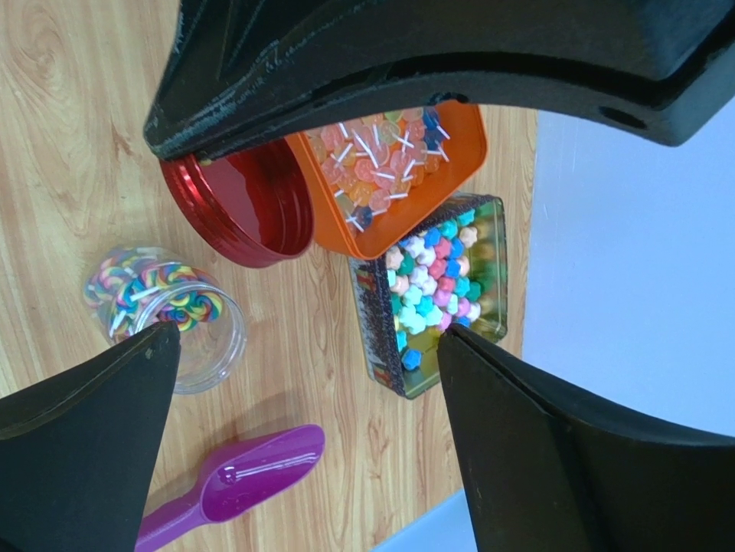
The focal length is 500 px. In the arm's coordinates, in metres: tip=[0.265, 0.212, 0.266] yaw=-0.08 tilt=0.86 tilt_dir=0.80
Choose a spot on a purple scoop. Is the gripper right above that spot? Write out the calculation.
Purple scoop: at (248, 466)
Where the gripper would land: (95, 228)
Gap right in the picture ≈ 0.098 m
Gap up in the picture ≈ -0.218 m
Picture right, in the arm's axes = (cos(yaw), sin(yaw)) = (cos(-0.08), sin(-0.08)) = (0.997, -0.080)
Picture up, in the arm's axes = (-sin(yaw), cos(yaw)) = (0.080, 0.997)
Move = gap right × picture right + gap up × picture up = 0.098 × (0.997, -0.080) + (-0.218) × (0.080, 0.997) = (0.080, -0.225) m
Target = tip + move = (0.265, 0.212) + (0.080, -0.225) = (0.345, -0.013) m
Distance to move = √(0.080² + (-0.225)²) = 0.239 m
Lined up (within 0.02 m)? 0.239 ≥ 0.02, so no
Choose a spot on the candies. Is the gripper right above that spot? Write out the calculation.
Candies: at (432, 282)
Where the gripper would land: (95, 228)
Gap right in the picture ≈ 0.329 m
Gap up in the picture ≈ -0.089 m
Picture right, in the arm's axes = (cos(yaw), sin(yaw)) = (cos(-0.08), sin(-0.08)) = (0.997, -0.080)
Picture up, in the arm's axes = (-sin(yaw), cos(yaw)) = (0.080, 0.997)
Move = gap right × picture right + gap up × picture up = 0.329 × (0.997, -0.080) + (-0.089) × (0.080, 0.997) = (0.321, -0.115) m
Target = tip + move = (0.265, 0.212) + (0.321, -0.115) = (0.586, 0.097) m
Distance to move = √(0.321² + (-0.115)²) = 0.341 m
Lined up (within 0.02 m)? 0.341 ≥ 0.02, so no
